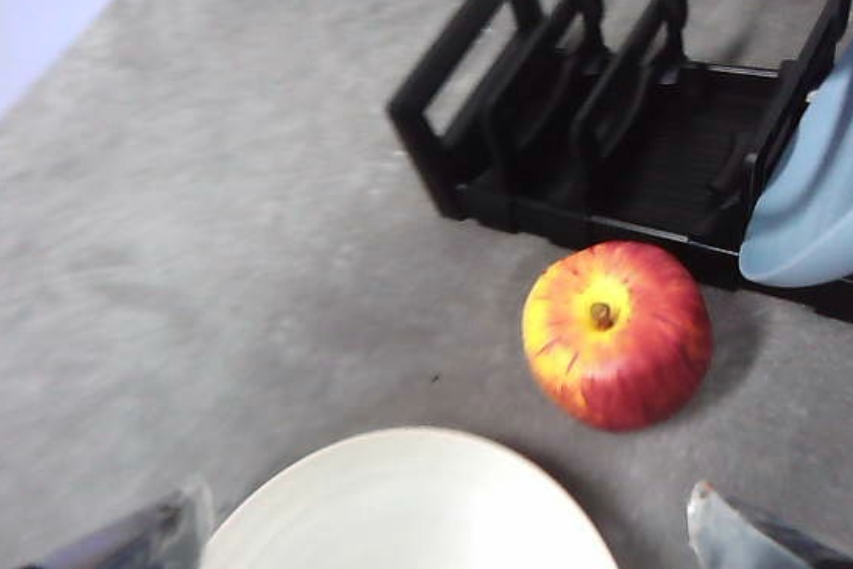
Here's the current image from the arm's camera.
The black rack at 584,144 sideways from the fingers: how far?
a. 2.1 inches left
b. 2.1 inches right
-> b. 2.1 inches right
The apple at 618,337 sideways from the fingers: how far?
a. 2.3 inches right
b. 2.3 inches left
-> a. 2.3 inches right
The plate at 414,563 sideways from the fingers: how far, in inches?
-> 0.7 inches left
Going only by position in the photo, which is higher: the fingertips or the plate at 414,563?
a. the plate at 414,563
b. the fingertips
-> b. the fingertips
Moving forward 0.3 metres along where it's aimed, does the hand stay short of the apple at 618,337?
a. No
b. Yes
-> a. No
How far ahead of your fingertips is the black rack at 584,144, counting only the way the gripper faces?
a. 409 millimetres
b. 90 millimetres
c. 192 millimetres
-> c. 192 millimetres
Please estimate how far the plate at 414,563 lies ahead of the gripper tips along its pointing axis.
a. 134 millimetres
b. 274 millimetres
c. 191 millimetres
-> a. 134 millimetres
